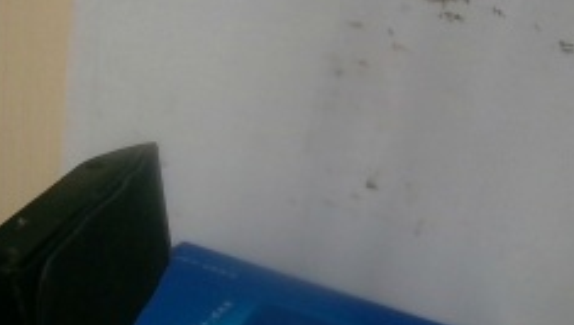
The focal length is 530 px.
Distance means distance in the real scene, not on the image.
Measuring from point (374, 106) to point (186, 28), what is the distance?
5.59 inches

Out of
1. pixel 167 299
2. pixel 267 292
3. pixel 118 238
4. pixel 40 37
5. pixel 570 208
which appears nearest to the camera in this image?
pixel 118 238

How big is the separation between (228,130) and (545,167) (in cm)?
21.0

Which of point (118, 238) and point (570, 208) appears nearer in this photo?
point (118, 238)

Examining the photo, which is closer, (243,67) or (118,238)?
(118,238)

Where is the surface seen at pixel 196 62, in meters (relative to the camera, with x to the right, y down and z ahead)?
(-0.061, -0.069, 0.375)

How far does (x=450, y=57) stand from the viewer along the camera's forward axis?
0.310m

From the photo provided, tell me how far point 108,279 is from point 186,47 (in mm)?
313

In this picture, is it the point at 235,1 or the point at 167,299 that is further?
the point at 235,1

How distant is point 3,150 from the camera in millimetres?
478

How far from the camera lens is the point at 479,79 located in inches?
12.07

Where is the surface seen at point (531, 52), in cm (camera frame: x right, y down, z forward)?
(14.2, -6.4, 29.3)

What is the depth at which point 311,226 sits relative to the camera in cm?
36.7

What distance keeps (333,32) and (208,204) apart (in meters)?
0.153

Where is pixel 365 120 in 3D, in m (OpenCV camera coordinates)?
(0.051, -0.027, 0.338)

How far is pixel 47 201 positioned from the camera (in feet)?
0.261

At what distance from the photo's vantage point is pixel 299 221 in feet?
1.214

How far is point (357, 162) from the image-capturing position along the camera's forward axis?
34.5cm

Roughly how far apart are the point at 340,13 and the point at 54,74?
0.240 m

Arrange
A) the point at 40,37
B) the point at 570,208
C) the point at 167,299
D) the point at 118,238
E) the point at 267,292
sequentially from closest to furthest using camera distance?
1. the point at 118,238
2. the point at 570,208
3. the point at 167,299
4. the point at 267,292
5. the point at 40,37

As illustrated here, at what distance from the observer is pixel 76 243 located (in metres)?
0.073

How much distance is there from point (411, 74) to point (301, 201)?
0.374 feet

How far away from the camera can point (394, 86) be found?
32.7cm
